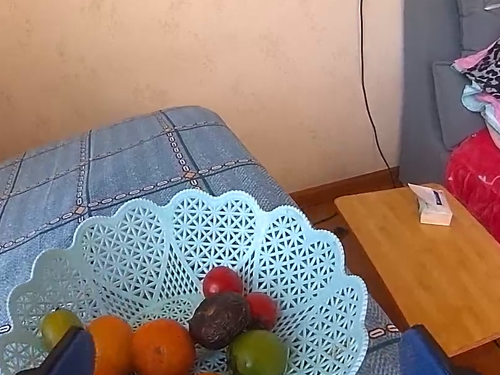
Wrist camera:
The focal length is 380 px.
Prompt: The dark avocado width, in meters?
Response: It measures about 0.039 m.

Prompt: The dark avocado and the light blue lattice basket: which one is nearer to the camera?
Response: Closer: the dark avocado

Prompt: Based on this photo, what's the distance between the light blue lattice basket near x=139, y=263 and the tissue box near x=434, y=207, in meters?
Response: Around 0.912 m.

